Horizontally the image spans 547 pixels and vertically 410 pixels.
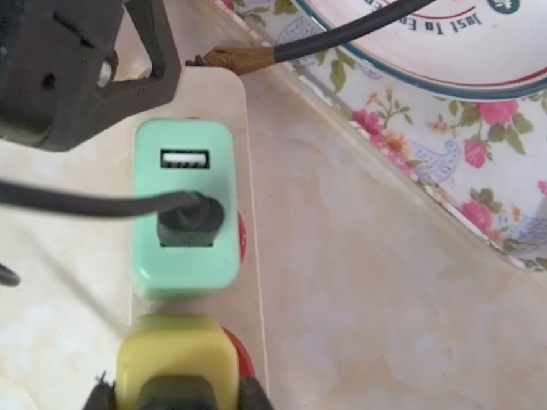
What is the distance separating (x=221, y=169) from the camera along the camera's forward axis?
10.0cm

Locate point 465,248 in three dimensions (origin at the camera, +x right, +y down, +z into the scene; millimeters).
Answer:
(85, 17, 225)

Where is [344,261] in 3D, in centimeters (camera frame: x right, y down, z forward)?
(2.9, 2.2, 20.3)

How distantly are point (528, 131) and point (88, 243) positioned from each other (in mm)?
223

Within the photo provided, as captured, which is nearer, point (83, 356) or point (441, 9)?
point (83, 356)

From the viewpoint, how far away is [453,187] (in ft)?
0.74

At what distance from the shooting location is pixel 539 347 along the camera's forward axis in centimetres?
22.7

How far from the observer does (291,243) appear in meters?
0.20

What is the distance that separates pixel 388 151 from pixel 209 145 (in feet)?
0.39

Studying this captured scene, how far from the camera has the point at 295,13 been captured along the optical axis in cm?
21.4

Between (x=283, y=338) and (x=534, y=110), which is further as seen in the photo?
(x=534, y=110)

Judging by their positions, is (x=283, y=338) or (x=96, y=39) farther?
(x=283, y=338)

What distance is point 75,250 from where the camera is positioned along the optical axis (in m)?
0.16

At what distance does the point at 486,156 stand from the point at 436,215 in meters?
0.04

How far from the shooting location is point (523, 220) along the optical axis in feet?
0.77

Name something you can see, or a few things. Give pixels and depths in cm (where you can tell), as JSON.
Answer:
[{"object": "cream plastic power strip", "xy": [217, 94]}, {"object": "yellow square charger", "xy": [177, 352], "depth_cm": 8.2}]

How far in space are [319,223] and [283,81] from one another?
67 mm

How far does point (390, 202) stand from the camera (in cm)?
21.6
